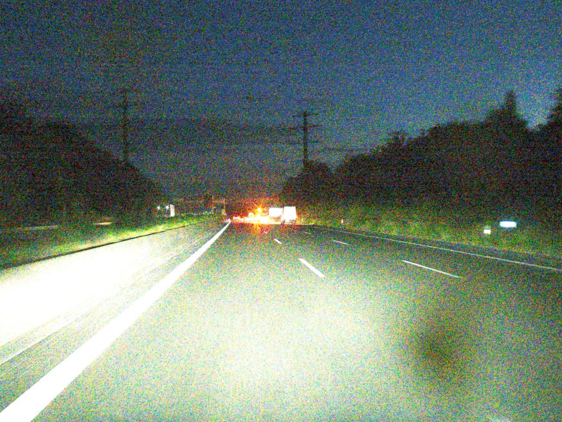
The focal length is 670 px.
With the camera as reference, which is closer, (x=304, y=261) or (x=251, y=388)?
(x=251, y=388)

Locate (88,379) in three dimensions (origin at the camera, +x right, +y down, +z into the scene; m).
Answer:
(-1.76, 1.47, 6.10)

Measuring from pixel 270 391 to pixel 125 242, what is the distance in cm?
1158

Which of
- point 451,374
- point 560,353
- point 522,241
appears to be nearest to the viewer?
point 451,374

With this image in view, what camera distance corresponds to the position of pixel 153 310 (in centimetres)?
1056

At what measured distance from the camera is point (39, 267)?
9.52 m

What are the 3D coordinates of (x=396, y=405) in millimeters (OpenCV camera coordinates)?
(928, 1491, 5420)

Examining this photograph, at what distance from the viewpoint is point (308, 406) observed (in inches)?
216

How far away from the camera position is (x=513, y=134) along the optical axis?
51.0 m

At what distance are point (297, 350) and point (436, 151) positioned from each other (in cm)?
5990

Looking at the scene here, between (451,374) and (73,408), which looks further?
(451,374)

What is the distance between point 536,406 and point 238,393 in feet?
8.14

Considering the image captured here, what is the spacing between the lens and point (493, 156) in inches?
1961

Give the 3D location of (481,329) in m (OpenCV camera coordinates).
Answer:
(2.73, 1.53, 9.17)

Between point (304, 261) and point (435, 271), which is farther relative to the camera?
point (304, 261)

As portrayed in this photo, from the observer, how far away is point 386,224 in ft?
194

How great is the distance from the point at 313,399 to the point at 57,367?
2.60 metres

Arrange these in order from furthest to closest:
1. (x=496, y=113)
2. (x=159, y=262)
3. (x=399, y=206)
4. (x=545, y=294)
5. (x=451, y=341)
(x=399, y=206) → (x=496, y=113) → (x=159, y=262) → (x=545, y=294) → (x=451, y=341)

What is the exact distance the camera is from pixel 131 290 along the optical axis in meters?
13.2

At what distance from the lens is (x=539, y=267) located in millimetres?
19929

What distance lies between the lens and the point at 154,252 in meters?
21.4

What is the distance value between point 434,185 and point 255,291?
53.2 metres

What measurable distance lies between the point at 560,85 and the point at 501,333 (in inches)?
1604
